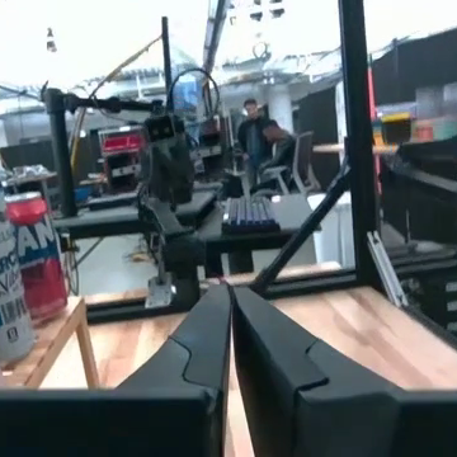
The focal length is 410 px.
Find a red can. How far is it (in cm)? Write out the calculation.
Position in the image: (27, 207)
Edges: (25, 193), (52, 314)
Span in the image = sqrt((52 - 25)^2 + (314 - 193)^2) = 124 px
Actual span ≈ 11.8 cm
Distance from the camera = focal length * actual span / span in the image = 410 * 11.8 / 124 = 39.0 cm
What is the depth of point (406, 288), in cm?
80.6
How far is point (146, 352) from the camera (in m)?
0.668
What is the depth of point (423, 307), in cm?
80.9
